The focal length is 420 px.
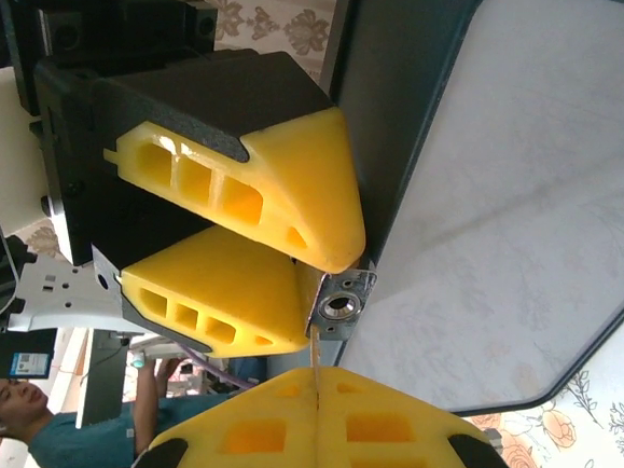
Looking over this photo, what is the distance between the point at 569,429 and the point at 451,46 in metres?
0.194

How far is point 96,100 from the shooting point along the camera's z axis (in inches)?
3.77

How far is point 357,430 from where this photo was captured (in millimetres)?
72

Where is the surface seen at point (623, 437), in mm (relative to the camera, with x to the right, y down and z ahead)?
(127, 83, 172)

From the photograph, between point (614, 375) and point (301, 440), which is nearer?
point (301, 440)

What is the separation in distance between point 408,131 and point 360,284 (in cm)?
4.1

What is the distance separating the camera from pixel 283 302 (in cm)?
13.2

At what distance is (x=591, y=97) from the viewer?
0.331 ft

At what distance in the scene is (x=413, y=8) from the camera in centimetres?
9.2

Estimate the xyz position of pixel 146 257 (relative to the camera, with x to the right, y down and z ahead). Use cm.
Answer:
(-5.3, 0.7, 13.5)

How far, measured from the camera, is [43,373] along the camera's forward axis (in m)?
0.932

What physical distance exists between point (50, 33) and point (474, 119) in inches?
4.16

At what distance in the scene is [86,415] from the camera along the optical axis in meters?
1.007

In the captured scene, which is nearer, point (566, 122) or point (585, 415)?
point (566, 122)

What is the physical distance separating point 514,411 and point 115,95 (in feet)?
0.769

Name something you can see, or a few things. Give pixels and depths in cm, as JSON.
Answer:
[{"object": "padlock", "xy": [342, 304], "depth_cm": 11.8}]

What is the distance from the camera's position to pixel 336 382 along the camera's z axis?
0.271ft

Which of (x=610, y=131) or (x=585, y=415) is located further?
(x=585, y=415)
